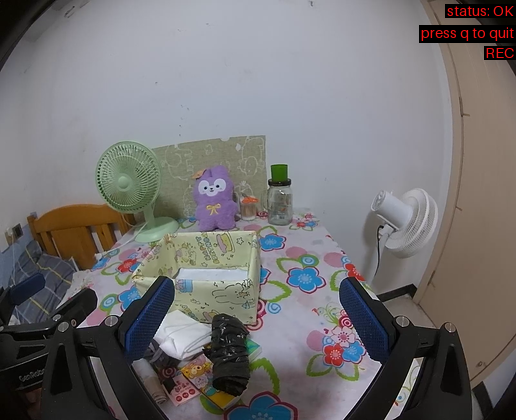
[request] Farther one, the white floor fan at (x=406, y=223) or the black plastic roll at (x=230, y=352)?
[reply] I think the white floor fan.
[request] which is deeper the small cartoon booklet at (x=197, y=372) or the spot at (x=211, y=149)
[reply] The spot at (x=211, y=149) is deeper.
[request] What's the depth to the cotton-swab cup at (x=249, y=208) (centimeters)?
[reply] 66 centimeters.
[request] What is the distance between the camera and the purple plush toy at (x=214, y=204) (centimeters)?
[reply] It's roughly 60 centimeters from the lens.
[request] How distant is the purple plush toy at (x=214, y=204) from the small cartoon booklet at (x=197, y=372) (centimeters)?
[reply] 48 centimeters
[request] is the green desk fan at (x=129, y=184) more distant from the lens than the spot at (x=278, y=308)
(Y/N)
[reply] Y
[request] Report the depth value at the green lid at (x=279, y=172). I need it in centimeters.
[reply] Maybe 57 centimeters.
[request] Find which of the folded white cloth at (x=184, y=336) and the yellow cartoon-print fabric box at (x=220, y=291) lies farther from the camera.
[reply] Farther: the yellow cartoon-print fabric box
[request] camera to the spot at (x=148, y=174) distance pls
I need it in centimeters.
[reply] Roughly 47 centimeters from the viewpoint.
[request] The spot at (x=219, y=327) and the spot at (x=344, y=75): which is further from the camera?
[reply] The spot at (x=344, y=75) is more distant.
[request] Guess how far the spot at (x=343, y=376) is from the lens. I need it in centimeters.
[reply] Close to 19 centimeters.
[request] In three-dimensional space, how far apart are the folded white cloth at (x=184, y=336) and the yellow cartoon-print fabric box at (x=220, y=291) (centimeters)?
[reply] About 8 centimeters.
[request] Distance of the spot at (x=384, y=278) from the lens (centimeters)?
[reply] Depth: 99 centimeters.
